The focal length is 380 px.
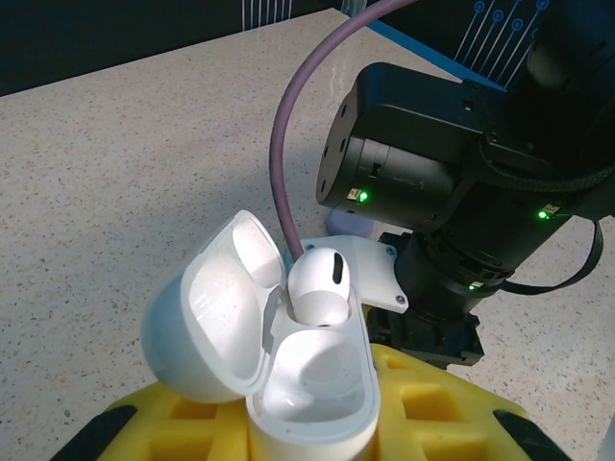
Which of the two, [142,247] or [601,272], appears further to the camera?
[601,272]

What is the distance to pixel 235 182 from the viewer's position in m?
0.43

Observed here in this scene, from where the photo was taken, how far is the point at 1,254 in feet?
1.09

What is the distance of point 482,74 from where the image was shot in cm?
69.1

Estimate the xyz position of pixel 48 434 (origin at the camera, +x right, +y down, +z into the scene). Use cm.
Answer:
(-17.8, 14.1, 25.5)

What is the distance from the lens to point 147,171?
0.42 metres

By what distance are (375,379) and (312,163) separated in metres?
0.41

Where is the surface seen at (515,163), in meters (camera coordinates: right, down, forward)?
(0.086, -0.027, 0.153)

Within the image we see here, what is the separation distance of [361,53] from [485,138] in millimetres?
588

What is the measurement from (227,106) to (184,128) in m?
0.07

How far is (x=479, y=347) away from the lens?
0.23 metres

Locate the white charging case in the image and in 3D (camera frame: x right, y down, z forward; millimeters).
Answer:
(313, 383), at (1, 27, 65)

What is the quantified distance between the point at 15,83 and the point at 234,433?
0.59m

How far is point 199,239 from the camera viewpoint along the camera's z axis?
1.220ft

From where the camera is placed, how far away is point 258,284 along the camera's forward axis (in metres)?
0.08

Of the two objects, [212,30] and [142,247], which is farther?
[212,30]

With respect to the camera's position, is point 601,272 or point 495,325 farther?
point 601,272

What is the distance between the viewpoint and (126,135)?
1.476ft
